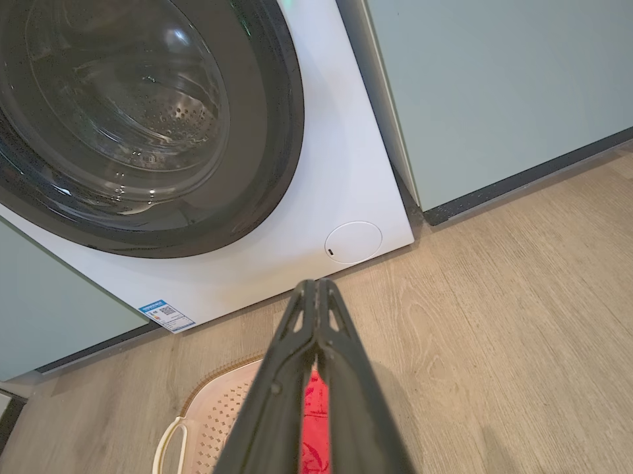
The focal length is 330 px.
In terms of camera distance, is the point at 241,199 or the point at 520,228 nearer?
the point at 241,199

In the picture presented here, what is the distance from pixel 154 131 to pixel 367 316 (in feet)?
1.594

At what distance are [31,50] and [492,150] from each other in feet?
2.275

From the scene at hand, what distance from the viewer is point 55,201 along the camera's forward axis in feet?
1.634

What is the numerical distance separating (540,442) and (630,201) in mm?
452

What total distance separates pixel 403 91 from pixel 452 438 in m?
0.497

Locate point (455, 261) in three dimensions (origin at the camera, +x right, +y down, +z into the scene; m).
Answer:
(0.270, 0.046, 0.634)

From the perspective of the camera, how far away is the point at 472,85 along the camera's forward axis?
0.486 m

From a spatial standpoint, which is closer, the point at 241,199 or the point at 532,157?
the point at 241,199

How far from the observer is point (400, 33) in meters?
0.429

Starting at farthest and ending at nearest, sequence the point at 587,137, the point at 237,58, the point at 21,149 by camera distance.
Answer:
the point at 587,137
the point at 21,149
the point at 237,58

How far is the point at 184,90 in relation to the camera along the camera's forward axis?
44.6 cm

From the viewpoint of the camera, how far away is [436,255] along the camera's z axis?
2.167 ft

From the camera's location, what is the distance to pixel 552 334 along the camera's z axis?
47.6 cm

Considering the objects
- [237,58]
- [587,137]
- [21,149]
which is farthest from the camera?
[587,137]

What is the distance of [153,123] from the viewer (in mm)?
474

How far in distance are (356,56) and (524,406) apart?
0.528 meters

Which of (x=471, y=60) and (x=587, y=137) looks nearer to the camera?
(x=471, y=60)

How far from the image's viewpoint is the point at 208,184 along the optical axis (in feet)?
1.696

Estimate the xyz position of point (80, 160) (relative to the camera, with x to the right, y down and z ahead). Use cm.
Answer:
(-36.6, -11.8, 49.2)

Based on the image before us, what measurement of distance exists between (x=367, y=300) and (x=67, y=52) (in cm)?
61.2

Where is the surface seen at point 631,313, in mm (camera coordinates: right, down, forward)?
(445, 109, 448)

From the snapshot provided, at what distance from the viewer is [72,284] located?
2.165 ft
